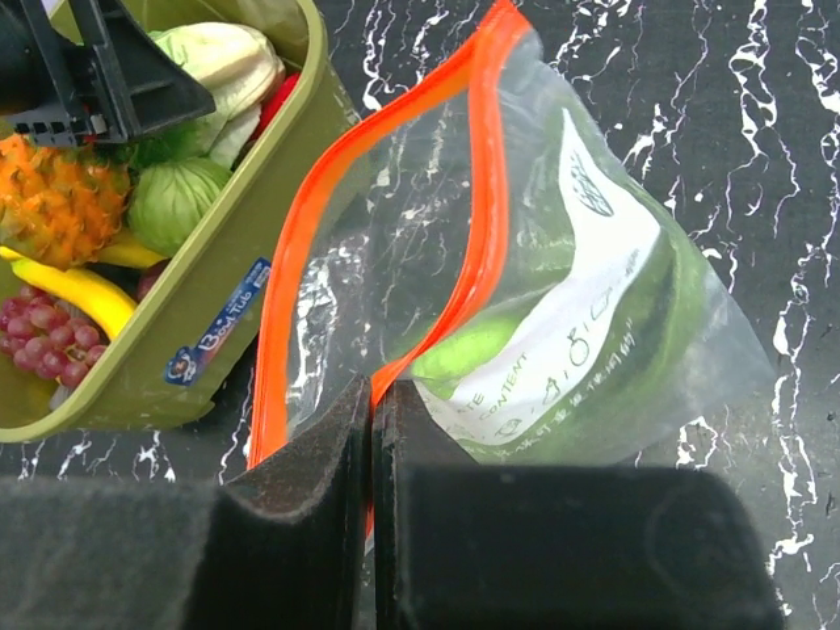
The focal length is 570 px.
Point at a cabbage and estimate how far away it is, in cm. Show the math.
Position in the image: (176, 193)
Edge pixels: (138, 239), (201, 158)
Apparent span = sqrt((201 - 138)**2 + (239 - 158)**2) = 103 px
Physical span ~ 8.5 cm
Distance = focal length * physical span / apparent span = 570 * 8.5 / 103 = 47.0 cm
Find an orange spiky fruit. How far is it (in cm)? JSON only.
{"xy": [49, 193], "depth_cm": 40.8}
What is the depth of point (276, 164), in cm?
38.8
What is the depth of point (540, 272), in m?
0.145
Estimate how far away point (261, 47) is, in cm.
48.0
